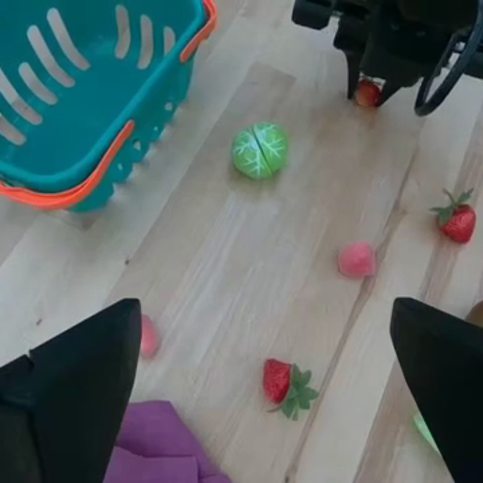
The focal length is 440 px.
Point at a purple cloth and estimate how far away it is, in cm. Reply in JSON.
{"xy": [157, 455], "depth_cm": 30.2}
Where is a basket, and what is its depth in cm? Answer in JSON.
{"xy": [47, 87], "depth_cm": 42.6}
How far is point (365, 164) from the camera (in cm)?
42.1
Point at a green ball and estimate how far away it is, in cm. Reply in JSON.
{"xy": [259, 149], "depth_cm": 37.5}
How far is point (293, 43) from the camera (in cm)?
47.5
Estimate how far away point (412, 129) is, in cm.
43.9
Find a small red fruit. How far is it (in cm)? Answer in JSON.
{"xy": [456, 215], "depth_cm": 37.8}
